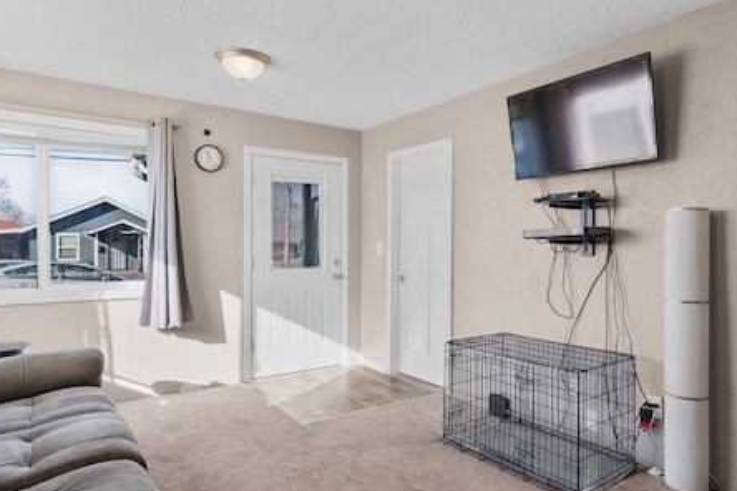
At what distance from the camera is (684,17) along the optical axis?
2.44 meters

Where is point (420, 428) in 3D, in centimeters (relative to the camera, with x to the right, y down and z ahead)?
(35, 120, 328)

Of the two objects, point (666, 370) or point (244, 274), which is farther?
point (244, 274)

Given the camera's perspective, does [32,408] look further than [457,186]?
No

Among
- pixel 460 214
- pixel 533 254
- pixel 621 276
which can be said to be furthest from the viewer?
pixel 460 214

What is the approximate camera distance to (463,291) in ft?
12.8

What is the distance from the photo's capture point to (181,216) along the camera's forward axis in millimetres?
4210

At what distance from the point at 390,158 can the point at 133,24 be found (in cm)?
246

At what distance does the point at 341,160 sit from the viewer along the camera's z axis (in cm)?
501

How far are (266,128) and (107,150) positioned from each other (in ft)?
4.22

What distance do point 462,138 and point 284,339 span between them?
2.45 metres

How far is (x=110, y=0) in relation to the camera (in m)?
2.50

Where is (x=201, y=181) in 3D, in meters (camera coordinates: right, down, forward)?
(-1.38, -0.54, 4.29)

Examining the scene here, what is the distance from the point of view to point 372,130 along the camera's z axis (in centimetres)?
498

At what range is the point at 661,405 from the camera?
8.28ft

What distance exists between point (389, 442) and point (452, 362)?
647 millimetres

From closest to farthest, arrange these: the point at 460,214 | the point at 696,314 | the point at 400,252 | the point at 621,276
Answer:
the point at 696,314
the point at 621,276
the point at 460,214
the point at 400,252

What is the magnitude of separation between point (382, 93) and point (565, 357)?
235cm

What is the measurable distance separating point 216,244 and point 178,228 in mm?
383

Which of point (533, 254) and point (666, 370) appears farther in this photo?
point (533, 254)

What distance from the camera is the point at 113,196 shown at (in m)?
4.06

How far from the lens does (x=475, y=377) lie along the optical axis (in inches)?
141

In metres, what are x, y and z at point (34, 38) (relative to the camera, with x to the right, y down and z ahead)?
(-1.92, -1.20, 3.00)
